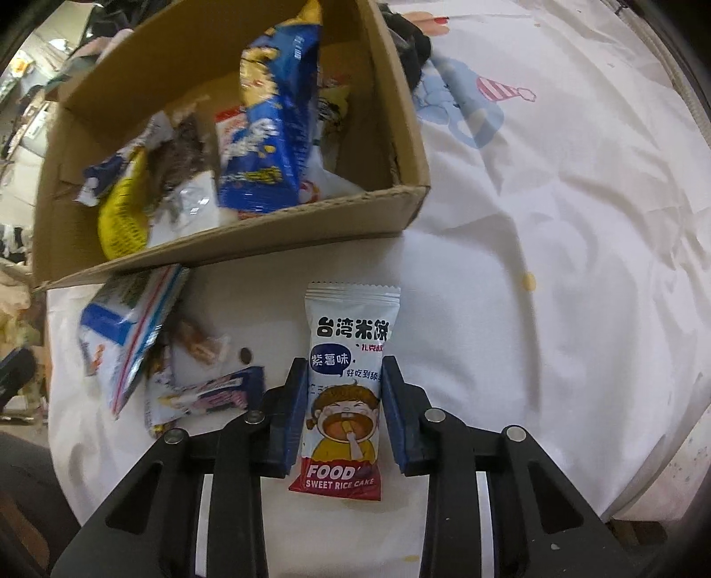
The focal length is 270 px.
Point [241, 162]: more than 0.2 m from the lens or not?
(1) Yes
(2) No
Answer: 2
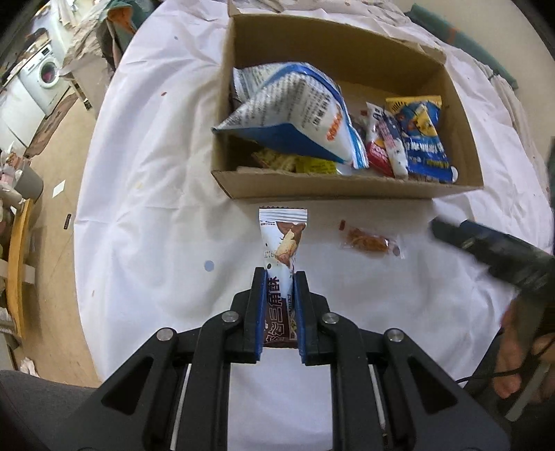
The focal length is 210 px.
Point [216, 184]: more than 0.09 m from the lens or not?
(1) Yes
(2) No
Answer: 1
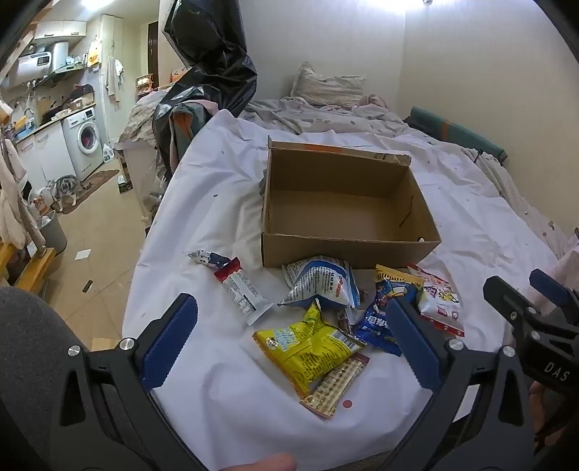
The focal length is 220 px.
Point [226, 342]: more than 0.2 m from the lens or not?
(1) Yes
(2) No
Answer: 1
